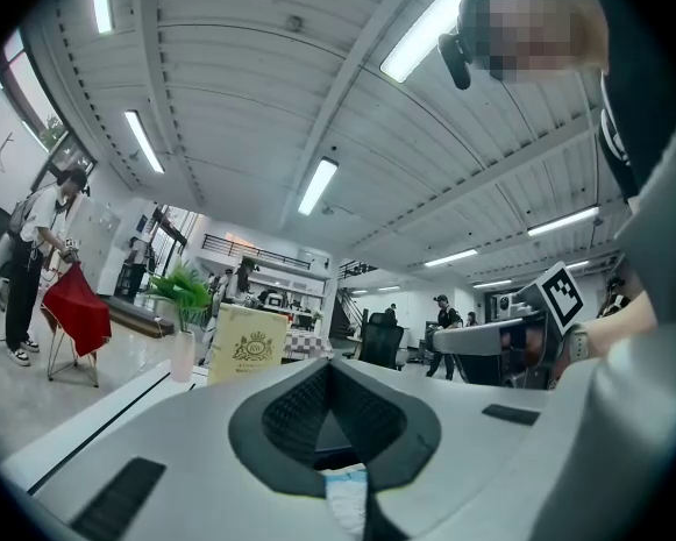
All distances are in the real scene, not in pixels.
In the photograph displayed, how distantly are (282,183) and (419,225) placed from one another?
2.615 metres

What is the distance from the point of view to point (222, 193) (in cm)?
294.9

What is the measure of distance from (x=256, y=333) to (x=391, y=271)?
4.893 metres

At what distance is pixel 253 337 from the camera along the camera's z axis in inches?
13.64

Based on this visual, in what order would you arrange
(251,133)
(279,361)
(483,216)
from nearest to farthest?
(279,361) < (251,133) < (483,216)

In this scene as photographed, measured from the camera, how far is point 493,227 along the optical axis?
267.7cm

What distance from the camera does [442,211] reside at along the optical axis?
7.896 ft

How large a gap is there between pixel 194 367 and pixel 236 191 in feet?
11.084

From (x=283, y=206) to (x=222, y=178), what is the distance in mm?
1229

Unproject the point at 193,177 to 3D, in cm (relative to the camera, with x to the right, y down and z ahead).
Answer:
(-270.0, -174.5, 248.7)

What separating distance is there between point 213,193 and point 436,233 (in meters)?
4.655

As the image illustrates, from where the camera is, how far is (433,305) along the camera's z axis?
5.417 metres

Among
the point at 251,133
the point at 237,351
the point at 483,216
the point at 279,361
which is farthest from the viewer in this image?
the point at 483,216

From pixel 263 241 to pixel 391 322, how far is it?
18.351ft

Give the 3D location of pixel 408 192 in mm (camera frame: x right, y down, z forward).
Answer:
(1091, -1192, 2460)

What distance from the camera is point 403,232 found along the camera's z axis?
3.537 m

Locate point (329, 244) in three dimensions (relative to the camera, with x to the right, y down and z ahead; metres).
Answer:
(-0.205, -0.649, 4.398)

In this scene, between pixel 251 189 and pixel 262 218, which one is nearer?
pixel 251 189

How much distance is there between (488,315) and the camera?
495.2cm

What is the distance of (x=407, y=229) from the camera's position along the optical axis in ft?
11.213

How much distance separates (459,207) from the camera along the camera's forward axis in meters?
2.472

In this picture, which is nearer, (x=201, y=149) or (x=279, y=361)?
(x=279, y=361)

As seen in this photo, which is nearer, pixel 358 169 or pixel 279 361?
pixel 279 361
